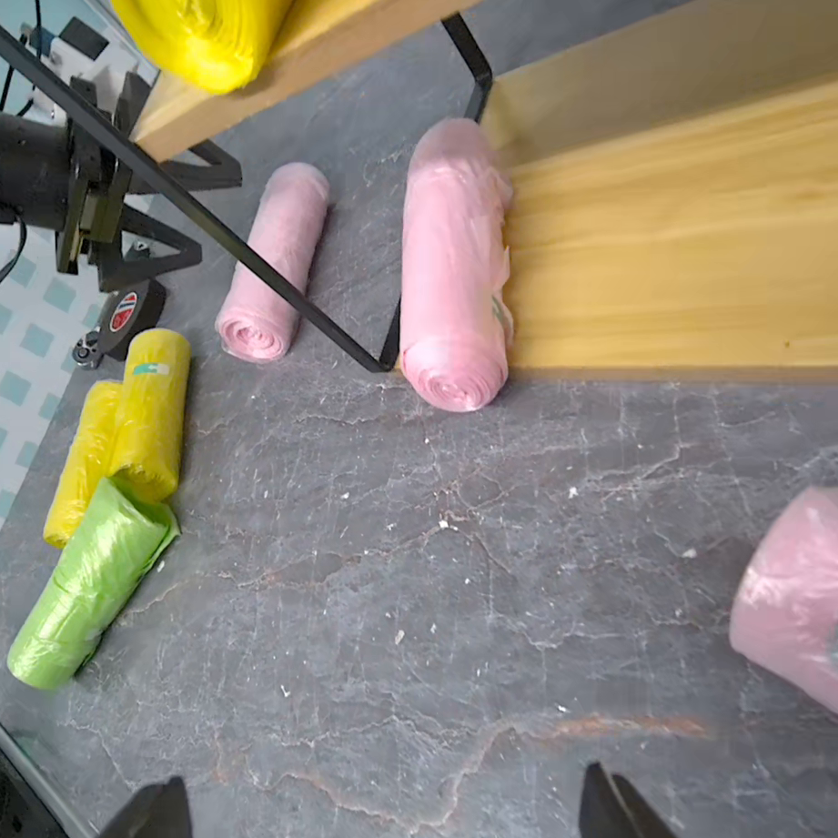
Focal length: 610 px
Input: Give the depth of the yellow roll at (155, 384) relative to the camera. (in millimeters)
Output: 478 millimeters.
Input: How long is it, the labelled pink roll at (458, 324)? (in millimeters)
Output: 145 millimeters.
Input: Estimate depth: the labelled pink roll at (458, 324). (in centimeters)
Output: 26.5 centimeters.
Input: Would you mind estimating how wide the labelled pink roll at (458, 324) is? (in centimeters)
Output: 5.0 centimeters.
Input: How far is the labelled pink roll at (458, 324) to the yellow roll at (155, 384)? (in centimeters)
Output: 29.8 centimeters.
